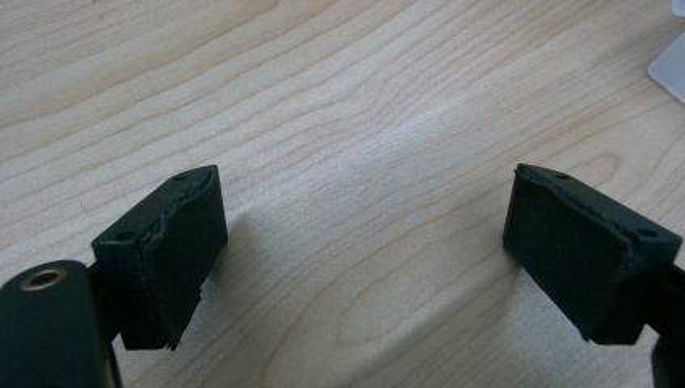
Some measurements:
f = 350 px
Query: Judging from the image, how far is the spot at [596, 144] from the spot at [449, 353]? Measure in cm. A rough figure will do. Digits only.
Result: 9
Query: How far does the spot at [596, 144] lie from the point of view of this shot? Measure in cm. A rough figure will do. Digits only.
Result: 12
Query: Give the depth of the spot at [188, 246] relative to the camera. Measure in cm. A rough figure will do. Digits only.
Result: 7
Query: Checking: how far is the spot at [674, 219] from my camera right now? Measure in cm. A rough figure will do. Digits only.
Result: 11
Query: what depth is the spot at [377, 265] at
Measure in cm. A rough figure will do. Digits only.
Result: 10
Query: Quick one: depth of the spot at [682, 220]? Measure in cm. A rough figure will do. Digits only.
Result: 11
Query: How far away from the viewer does the spot at [530, 270] sit? Measure in cm. A rough figure will do. Digits only.
Result: 8
Query: Depth reading at the spot at [449, 353]? Measure in cm. A rough figure will do. Digits only.
Result: 9
